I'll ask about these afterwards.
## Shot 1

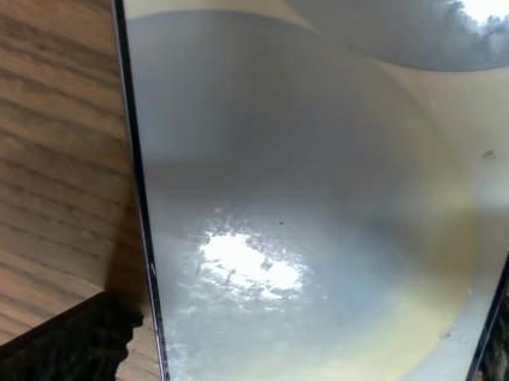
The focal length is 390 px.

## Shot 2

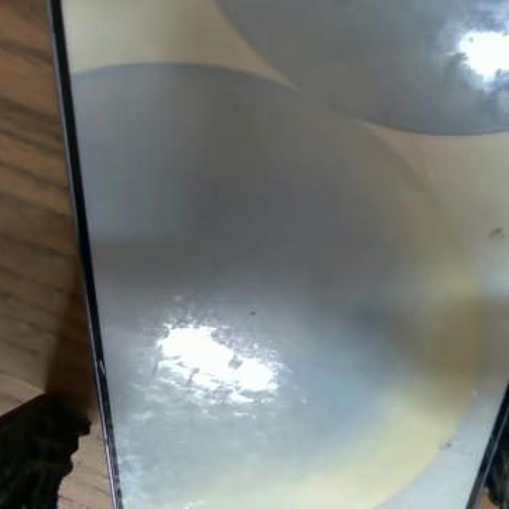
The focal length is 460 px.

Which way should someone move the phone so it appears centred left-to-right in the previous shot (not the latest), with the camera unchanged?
left
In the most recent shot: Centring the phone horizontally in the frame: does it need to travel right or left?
left
